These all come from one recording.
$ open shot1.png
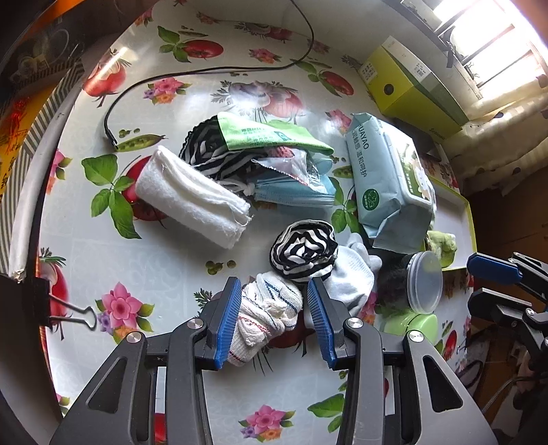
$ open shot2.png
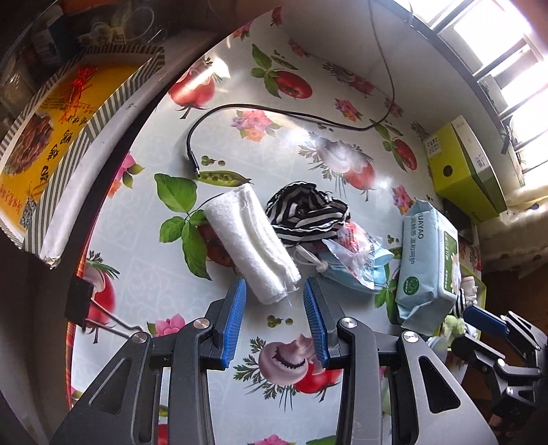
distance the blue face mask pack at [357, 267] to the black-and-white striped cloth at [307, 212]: 7 centimeters
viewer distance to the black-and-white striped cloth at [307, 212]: 19 centimeters
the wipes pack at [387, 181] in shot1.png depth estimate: 19 centimeters
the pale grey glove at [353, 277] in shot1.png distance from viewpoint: 17 centimeters
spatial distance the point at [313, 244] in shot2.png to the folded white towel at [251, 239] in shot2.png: 6 centimeters
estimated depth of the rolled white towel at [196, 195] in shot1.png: 15 centimeters
